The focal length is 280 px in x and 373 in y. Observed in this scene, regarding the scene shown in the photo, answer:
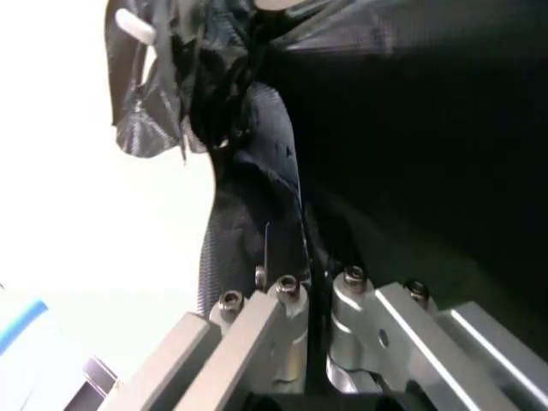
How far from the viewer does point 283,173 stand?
0.127 m

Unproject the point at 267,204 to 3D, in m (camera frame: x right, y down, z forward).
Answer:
(-0.002, -0.001, 0.133)

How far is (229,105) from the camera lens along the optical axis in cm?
12.3

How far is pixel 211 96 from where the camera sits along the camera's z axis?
116 mm

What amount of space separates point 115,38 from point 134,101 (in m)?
0.024

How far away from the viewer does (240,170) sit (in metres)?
0.137

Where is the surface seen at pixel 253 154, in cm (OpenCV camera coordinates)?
(-0.8, -1.9, 13.3)

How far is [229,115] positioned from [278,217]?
0.041 metres

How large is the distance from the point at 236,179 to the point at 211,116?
1.04 inches

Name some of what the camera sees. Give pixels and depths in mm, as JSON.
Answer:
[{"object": "bag", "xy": [257, 197], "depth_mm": 134}]

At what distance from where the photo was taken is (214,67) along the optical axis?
112 mm

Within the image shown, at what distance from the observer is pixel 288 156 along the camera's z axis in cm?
12.3

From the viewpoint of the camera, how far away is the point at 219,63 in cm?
11.1

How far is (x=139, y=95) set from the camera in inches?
5.31
